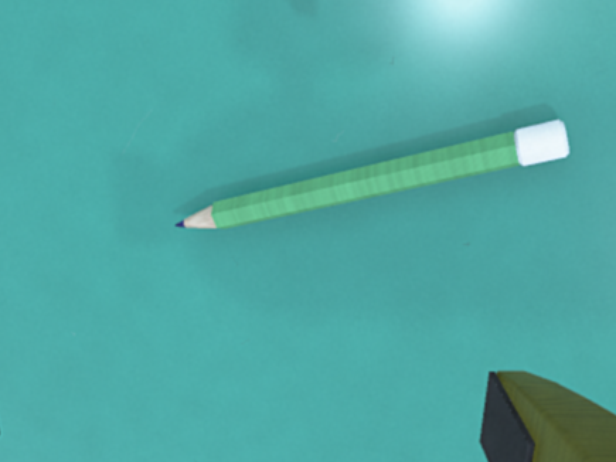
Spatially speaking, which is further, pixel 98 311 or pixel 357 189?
pixel 98 311

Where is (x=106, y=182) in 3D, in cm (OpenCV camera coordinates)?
(-7.8, -1.9, 23.3)

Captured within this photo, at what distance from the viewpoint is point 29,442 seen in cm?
32.2

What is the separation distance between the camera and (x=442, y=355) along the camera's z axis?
226mm

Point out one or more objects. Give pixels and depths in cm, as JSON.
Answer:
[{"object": "pencil", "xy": [390, 176], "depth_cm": 19.0}]

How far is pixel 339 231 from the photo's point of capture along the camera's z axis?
8.46 inches

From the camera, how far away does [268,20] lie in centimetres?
18.9

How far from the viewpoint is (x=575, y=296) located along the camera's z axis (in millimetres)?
202

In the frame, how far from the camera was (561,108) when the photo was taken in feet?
0.58

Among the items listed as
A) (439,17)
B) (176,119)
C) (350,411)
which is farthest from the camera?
(350,411)

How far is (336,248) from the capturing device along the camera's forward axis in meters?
0.22

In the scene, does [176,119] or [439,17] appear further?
[176,119]

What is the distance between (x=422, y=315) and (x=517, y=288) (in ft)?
0.12

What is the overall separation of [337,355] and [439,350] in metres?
0.04

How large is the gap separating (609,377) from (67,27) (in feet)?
0.74

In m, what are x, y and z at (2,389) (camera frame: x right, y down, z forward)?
(-0.159, 0.082, 0.307)

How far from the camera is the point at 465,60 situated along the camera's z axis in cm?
17.9
